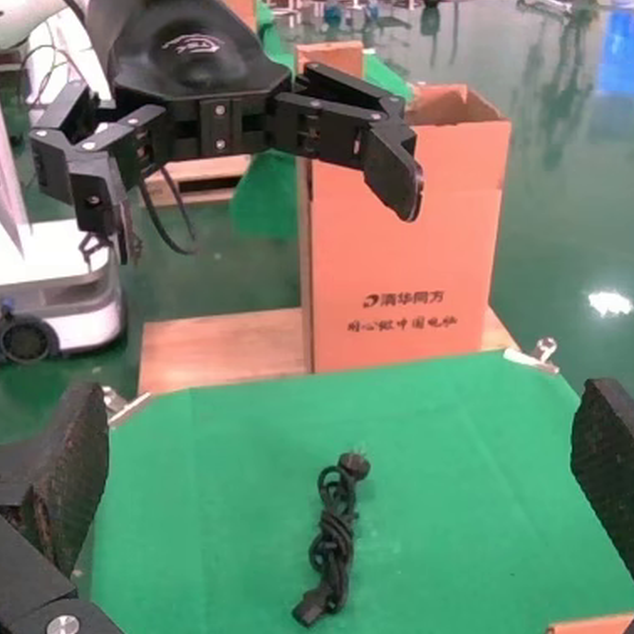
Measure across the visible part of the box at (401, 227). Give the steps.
Real size: about 39.1 cm
Edges: (302, 231), (497, 224)
Size in pixels = sqrt((497 - 302)^2 + (231 - 224)^2) = 195 px
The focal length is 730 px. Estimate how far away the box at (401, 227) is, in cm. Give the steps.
Depth = focal length * real size / size in pixels = 730 * 39.1 / 195 = 146.4 cm
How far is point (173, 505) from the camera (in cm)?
77.2
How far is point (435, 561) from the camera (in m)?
0.698
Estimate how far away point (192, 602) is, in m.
0.668
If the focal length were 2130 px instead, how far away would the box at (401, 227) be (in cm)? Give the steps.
Depth = focal length * real size / size in pixels = 2130 * 39.1 / 195 = 427.1 cm
